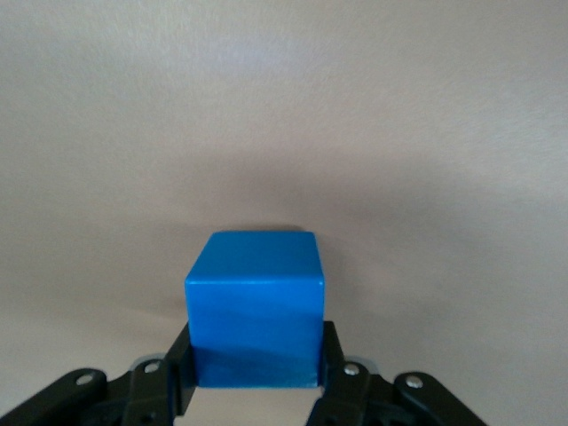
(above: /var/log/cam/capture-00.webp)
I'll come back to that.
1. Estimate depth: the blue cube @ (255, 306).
about 12.5 cm
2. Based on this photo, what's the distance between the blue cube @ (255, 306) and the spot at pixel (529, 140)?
about 14.3 cm
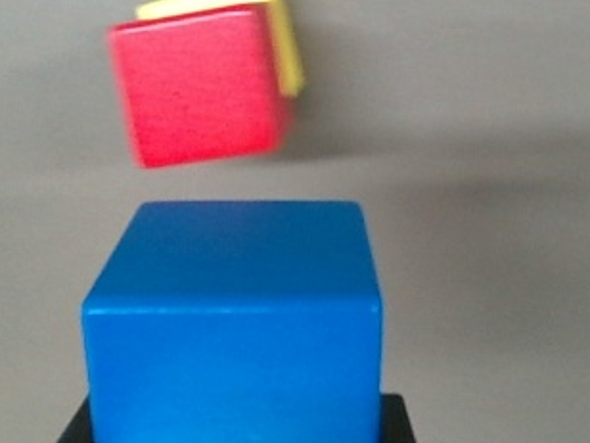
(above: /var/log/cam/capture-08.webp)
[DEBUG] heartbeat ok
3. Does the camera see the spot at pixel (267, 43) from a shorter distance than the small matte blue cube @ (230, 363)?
no
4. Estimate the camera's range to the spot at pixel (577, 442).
about 37.2 cm
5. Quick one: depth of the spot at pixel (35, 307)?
about 38.4 cm
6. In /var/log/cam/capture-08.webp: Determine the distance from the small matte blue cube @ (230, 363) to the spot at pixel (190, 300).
about 1.3 cm
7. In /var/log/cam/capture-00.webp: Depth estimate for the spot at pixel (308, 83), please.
about 15.1 cm
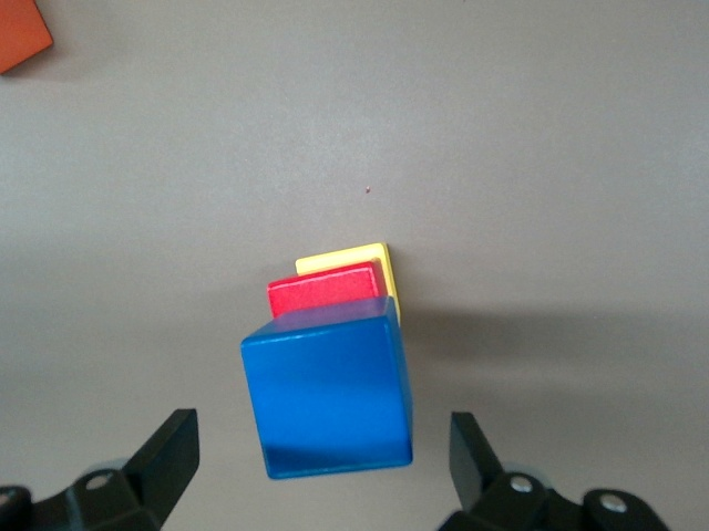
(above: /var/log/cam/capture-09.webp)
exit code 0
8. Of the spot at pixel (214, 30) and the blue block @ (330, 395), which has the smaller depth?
the blue block @ (330, 395)
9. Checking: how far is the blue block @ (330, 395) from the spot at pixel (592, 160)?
about 22.1 cm
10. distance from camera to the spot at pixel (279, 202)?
about 28.3 cm
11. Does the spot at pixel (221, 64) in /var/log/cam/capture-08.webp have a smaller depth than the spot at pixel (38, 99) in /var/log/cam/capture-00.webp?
no
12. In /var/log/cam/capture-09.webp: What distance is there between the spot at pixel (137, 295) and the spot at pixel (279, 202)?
about 12.2 cm
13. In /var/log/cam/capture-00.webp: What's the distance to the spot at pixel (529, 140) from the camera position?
about 15.5 cm
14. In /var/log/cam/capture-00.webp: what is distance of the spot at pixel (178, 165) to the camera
about 16.3 cm
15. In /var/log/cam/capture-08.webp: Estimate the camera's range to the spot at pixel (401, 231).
about 35.0 cm
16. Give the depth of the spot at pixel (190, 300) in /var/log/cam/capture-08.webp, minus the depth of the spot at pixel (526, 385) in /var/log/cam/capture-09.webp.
-14.2 cm
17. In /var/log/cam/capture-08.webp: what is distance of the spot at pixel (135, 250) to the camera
about 15.3 cm
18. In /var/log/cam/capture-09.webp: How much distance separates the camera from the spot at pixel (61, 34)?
about 29.3 cm
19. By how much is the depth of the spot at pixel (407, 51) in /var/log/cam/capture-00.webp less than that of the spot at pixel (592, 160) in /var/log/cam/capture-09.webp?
11.3 cm
